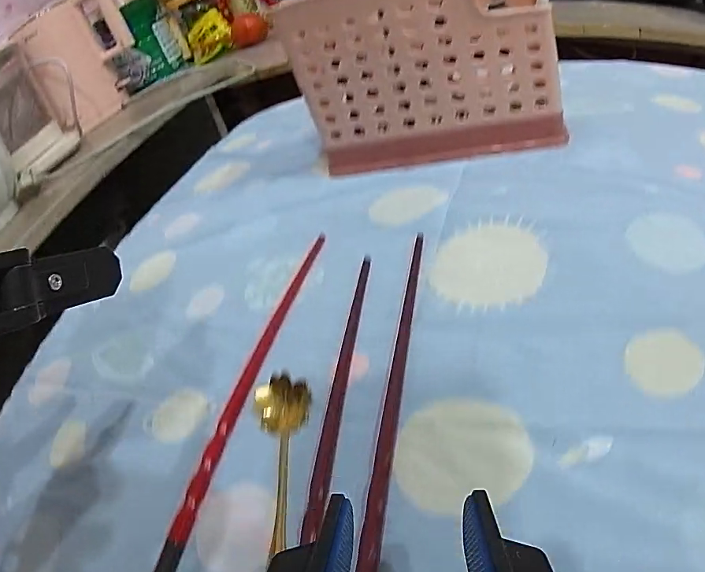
Roughly how far is pixel 168,443 from the long dark maroon chopstick at pixel 384,444 in the actual scene? Use millimetres.
Approx. 115 mm
